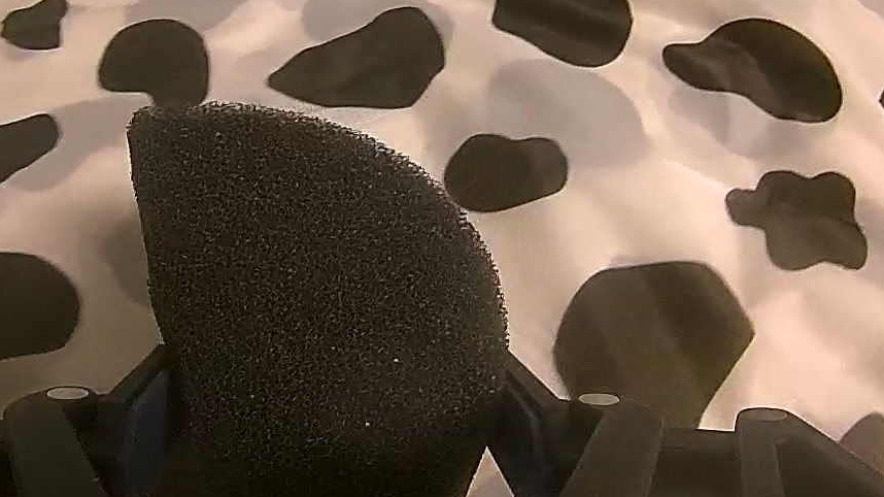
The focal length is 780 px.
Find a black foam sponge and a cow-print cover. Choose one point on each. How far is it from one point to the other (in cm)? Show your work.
Black foam sponge: at (325, 293), depth ≈ 12.2 cm
Cow-print cover: at (817, 139), depth ≈ 29.1 cm
Offset across the image ≈ 21.6 cm
Depth offset = 29.1 - 12.2 = 16.9 cm
Distance = sqrt(offset across the image^2 + depth offset^2) = sqrt(21.6^2 + 16.9^2) = 27.4 cm
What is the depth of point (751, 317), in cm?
23.9
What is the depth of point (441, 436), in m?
0.111
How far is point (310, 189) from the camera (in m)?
0.136
